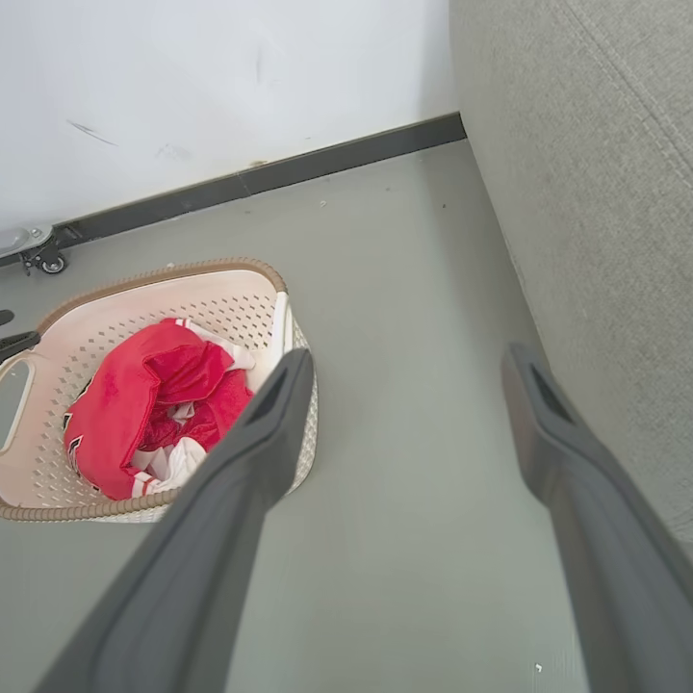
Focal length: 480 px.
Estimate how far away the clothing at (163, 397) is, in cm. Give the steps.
Real size ≈ 19.0 cm
Endpoints: (93, 483), (214, 335)
Size in pixels = √((214 − 93)² + (483 − 335)²) = 191 px
Depth = focal length × real size / size in pixels = 480 × 19.0 / 191 = 47.7 cm
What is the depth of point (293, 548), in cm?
46.6
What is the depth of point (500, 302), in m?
0.558
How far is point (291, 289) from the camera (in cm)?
63.8
